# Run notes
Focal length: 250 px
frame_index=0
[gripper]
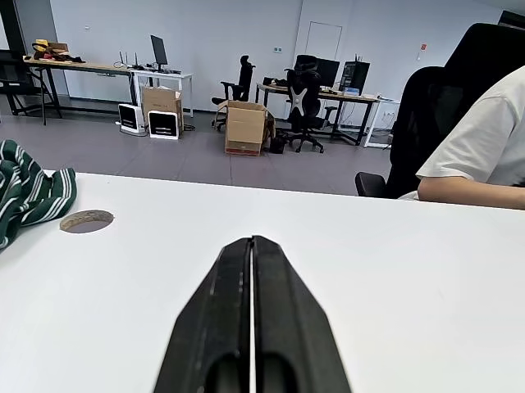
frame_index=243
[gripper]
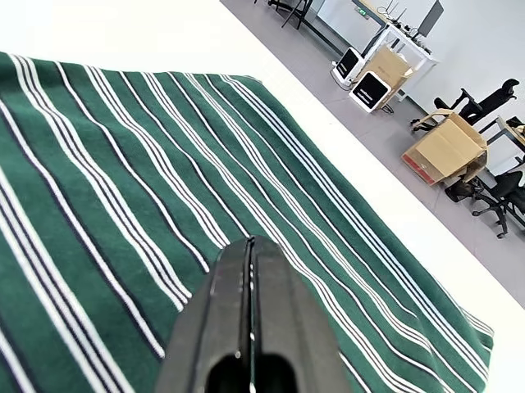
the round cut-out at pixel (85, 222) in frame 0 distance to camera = 307 mm
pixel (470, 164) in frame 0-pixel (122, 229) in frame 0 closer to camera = pixel (122, 229) in frame 0
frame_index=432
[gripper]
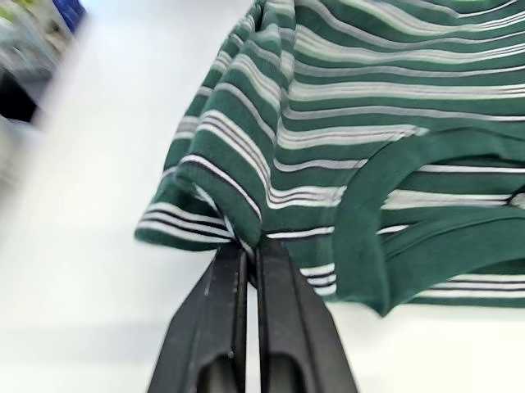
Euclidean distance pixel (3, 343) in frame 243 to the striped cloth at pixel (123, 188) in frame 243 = 89 mm
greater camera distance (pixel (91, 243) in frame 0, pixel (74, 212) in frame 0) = pixel (74, 212) in frame 0
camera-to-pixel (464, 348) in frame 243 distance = 214 mm
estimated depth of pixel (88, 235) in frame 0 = 281 mm
